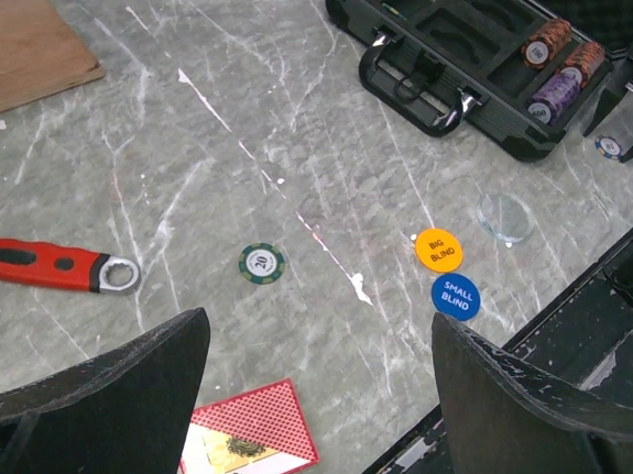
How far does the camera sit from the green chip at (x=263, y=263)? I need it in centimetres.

Approximately 42.3 cm

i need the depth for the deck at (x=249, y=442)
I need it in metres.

Approximately 0.333 m

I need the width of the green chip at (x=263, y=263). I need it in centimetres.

Approximately 4.1 cm

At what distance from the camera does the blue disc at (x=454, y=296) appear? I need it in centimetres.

Approximately 44.9 cm

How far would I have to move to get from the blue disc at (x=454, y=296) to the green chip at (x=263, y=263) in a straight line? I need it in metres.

Approximately 0.180 m

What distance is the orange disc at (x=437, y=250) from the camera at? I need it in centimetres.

Approximately 46.9 cm

